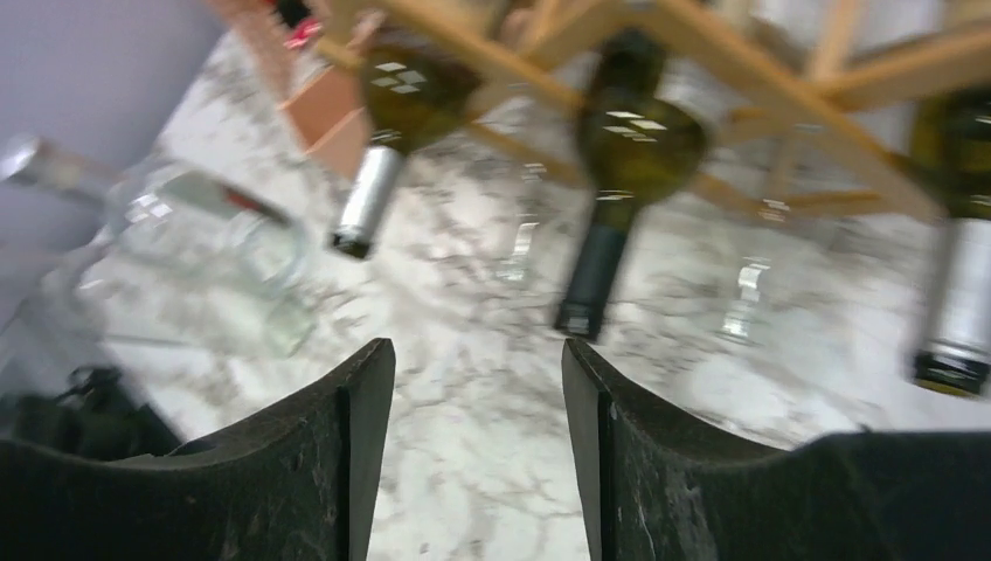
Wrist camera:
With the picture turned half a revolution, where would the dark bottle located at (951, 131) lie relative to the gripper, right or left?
Left
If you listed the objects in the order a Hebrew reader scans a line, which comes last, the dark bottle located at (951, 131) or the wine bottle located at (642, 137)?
The wine bottle
